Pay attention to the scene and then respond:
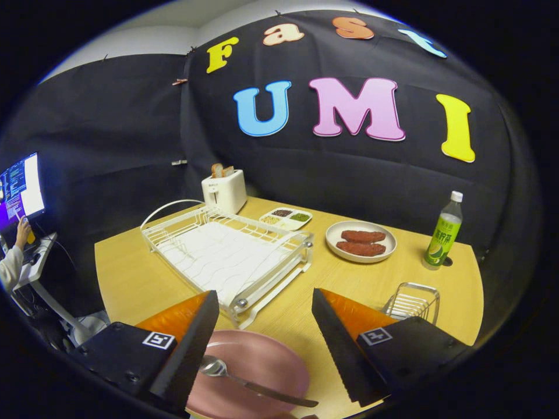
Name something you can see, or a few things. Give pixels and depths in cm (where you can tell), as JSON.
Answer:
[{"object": "metal spoon", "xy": [244, 379]}, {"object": "small wire basket", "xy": [411, 301]}, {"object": "small divided tray", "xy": [286, 218], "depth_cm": 65.4}, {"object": "monitor", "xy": [18, 192]}, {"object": "white toaster", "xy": [224, 189], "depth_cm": 64.9}, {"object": "pink plate", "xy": [261, 364]}]

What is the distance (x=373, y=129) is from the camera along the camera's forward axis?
0.573m

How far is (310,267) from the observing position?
0.410m

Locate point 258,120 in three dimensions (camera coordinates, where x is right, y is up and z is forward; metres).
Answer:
(-0.089, 0.474, 0.793)

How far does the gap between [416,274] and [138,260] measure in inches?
29.24

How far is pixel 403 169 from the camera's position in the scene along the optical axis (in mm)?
565

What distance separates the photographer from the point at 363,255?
0.413m

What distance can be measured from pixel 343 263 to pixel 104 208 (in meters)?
1.178

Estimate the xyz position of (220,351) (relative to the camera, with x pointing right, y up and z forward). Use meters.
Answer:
(-0.081, -0.234, 0.189)

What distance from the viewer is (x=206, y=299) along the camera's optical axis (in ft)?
0.381

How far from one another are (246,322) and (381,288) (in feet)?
0.894

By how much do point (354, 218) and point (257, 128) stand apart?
0.625 meters

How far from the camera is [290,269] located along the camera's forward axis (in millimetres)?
389

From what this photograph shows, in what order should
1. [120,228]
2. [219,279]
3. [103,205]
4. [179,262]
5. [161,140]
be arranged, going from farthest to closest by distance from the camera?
[161,140], [120,228], [103,205], [179,262], [219,279]

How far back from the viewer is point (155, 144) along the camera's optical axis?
90.2 centimetres

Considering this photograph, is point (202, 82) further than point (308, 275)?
Yes

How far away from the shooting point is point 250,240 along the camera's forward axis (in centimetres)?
51.8

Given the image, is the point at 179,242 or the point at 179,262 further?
the point at 179,242
